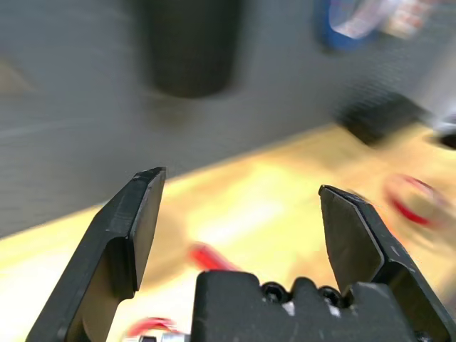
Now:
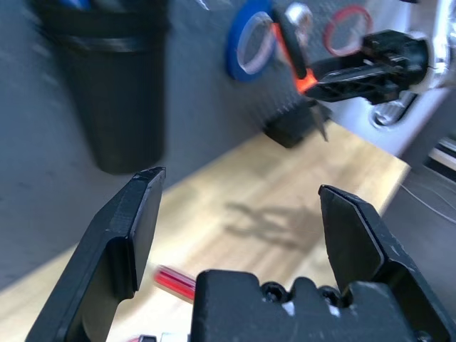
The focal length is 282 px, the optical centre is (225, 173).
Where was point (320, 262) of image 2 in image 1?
hidden
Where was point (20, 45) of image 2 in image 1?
out of view
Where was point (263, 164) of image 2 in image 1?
[332, 155]
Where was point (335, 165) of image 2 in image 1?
[421, 173]
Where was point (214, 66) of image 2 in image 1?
[301, 19]
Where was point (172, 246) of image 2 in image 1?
[214, 224]
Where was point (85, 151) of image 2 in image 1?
[138, 88]
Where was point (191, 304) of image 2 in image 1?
hidden
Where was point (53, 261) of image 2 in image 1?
[86, 211]
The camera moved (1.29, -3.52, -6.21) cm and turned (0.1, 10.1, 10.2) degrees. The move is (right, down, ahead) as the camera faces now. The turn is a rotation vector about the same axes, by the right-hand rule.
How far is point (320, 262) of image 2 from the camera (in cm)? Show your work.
In image 1: hidden, so can't triangulate
Depth by eye ≈ 41.5 cm
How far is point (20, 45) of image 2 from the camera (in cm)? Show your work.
In image 1: out of view, so can't triangulate
Depth by eye ≈ 20.7 cm
